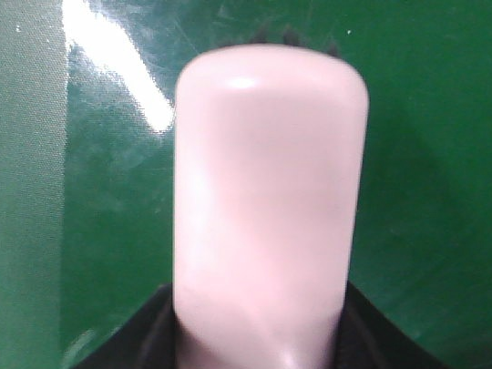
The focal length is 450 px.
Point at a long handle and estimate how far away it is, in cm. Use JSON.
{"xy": [271, 127], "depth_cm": 9.0}
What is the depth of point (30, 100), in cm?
24.4
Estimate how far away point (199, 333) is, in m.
0.102
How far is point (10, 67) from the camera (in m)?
0.241
